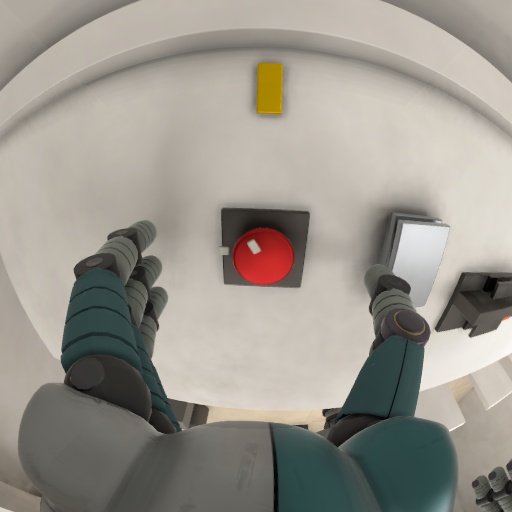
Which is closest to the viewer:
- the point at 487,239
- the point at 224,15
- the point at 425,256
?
the point at 224,15

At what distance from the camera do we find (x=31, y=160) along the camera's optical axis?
193 millimetres

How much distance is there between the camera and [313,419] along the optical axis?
6.531 ft

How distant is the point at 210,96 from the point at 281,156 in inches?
3.74

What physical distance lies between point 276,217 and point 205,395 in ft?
1.318

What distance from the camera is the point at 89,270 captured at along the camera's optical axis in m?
0.094

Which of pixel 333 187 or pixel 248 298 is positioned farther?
pixel 248 298

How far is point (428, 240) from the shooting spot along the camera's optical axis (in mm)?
185

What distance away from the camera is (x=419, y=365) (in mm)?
84

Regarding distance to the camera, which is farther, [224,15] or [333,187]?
[333,187]

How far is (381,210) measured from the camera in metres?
0.215

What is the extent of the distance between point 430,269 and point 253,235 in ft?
0.684

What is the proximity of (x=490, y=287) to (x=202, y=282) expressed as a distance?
49.0cm

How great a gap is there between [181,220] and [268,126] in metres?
0.135

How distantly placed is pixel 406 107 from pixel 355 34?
10.0cm

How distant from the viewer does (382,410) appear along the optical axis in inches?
2.49

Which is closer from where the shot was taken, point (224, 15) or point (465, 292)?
point (224, 15)

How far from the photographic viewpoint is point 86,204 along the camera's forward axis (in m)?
0.226

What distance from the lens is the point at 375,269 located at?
0.186m

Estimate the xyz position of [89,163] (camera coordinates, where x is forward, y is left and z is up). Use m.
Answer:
(0.202, 0.208, 0.115)

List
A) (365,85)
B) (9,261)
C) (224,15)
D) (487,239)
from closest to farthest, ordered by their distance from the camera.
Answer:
1. (224,15)
2. (365,85)
3. (487,239)
4. (9,261)

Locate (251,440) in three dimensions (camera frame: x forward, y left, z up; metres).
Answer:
(0.032, 0.001, -0.036)

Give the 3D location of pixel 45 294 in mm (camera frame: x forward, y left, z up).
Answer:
(310, 447, -82)
